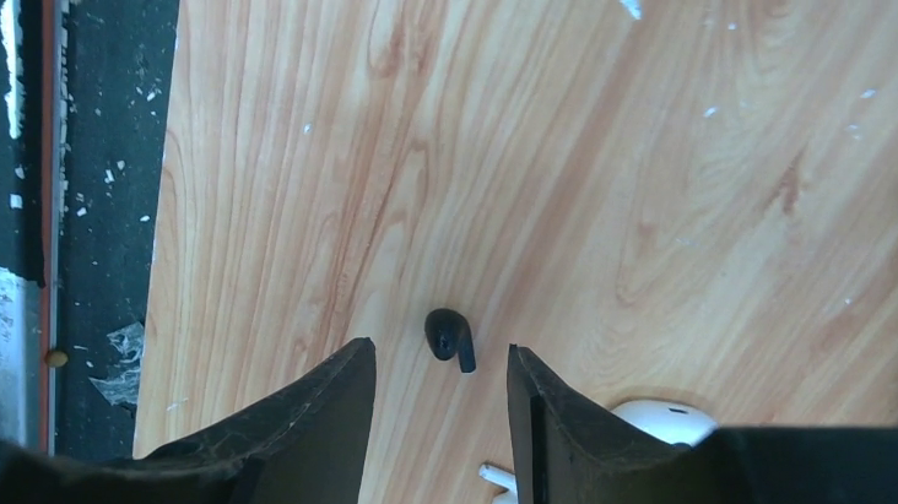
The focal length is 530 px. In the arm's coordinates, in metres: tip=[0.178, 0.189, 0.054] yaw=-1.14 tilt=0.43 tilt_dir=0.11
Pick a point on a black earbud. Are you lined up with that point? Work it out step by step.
Black earbud: at (448, 334)
Going straight down, the gripper lands at: (426, 285)
Offset right in the image ≈ 0.007 m
Offset up in the image ≈ -0.016 m
Image right, in the arm's axes = (cos(yaw), sin(yaw)) = (cos(-1.14), sin(-1.14)) = (0.418, -0.909)
Image up, in the arm's axes = (-sin(yaw), cos(yaw)) = (0.909, 0.418)
Move = offset right × image right + offset up × image up = 0.007 × (0.418, -0.909) + (-0.016) × (0.909, 0.418) = (-0.012, -0.013) m
Target = tip + move = (0.178, 0.189) + (-0.012, -0.013) = (0.166, 0.176) m
Distance to move = √((-0.012)² + (-0.013)²) = 0.018 m
Lined up (within 0.02 m)? 0.018 < 0.02, so yes
